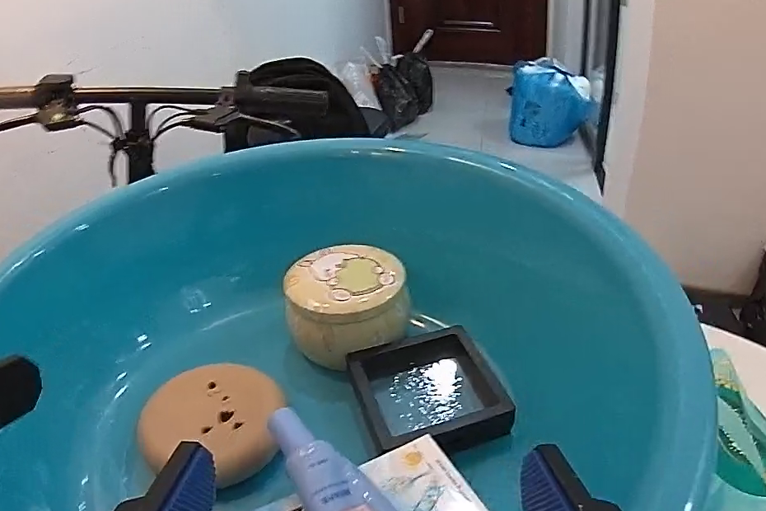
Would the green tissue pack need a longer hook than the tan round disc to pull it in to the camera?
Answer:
no
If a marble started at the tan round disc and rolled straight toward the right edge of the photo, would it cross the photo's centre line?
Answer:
yes
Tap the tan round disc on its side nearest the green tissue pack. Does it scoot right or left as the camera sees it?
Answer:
left
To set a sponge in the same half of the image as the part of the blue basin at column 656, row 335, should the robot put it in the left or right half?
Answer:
right
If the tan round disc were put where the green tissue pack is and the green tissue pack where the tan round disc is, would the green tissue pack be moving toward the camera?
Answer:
no
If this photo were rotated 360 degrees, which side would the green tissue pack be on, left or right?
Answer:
right
